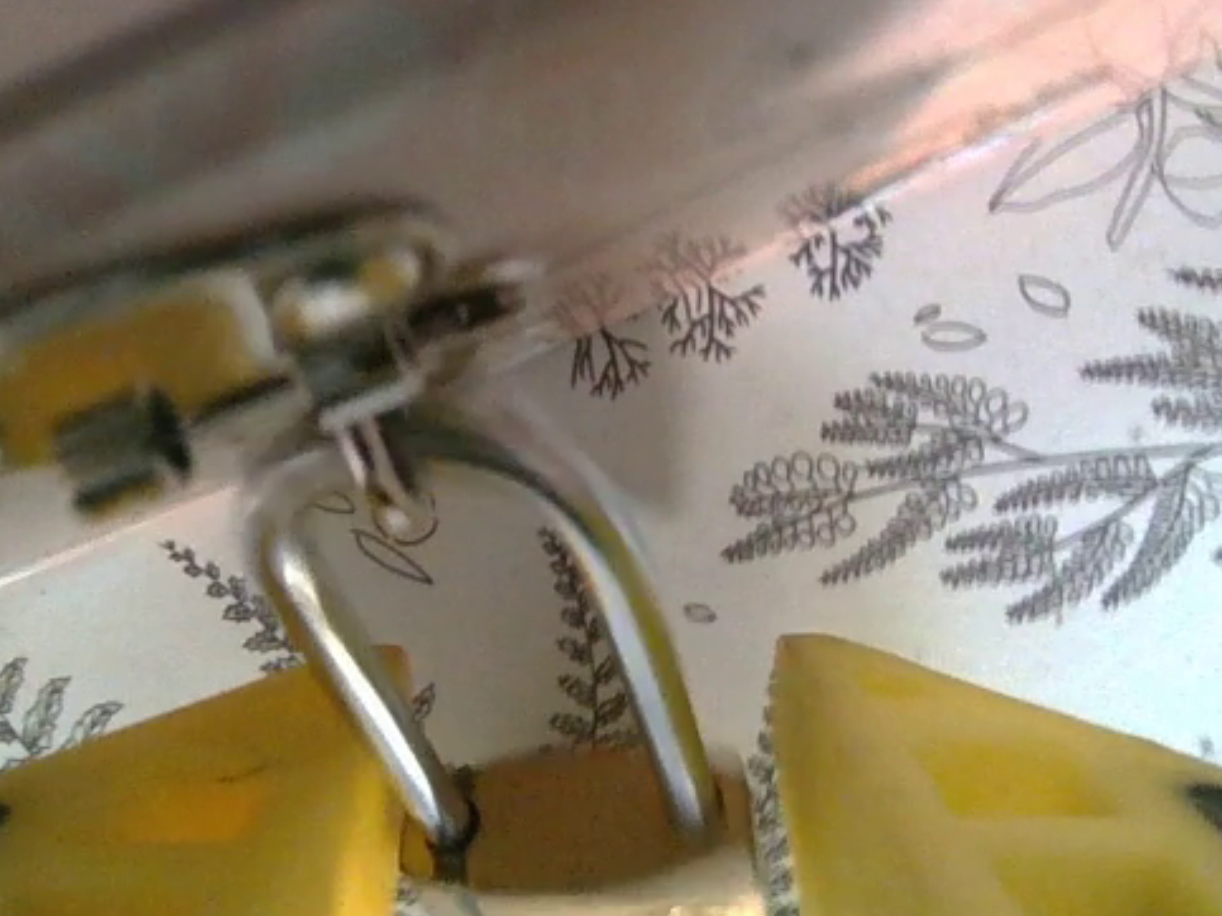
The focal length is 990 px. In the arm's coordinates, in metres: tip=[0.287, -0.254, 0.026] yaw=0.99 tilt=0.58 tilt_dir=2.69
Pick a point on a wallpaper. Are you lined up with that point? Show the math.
Wallpaper: at (1025, 423)
Where the gripper would land: (599, 675)
Gap right in the image ≈ 0.044 m
Gap up in the image ≈ 0.024 m
Image right, in the arm's axes = (cos(yaw), sin(yaw)) = (cos(0.99), sin(0.99)) = (0.549, 0.836)
Image up, in the arm's axes = (-sin(yaw), cos(yaw)) = (-0.836, 0.549)
Move = gap right · image right + gap up · image up = 0.044 · (0.549, 0.836) + 0.024 · (-0.836, 0.549) = (0.004, 0.050) m
Goal = tip + move = (0.287, -0.254) + (0.004, 0.050) = (0.291, -0.204) m
Distance to move = √(0.004² + 0.050²) = 0.050 m
Lined up (within 0.02 m)? 0.050 ≥ 0.02, so no
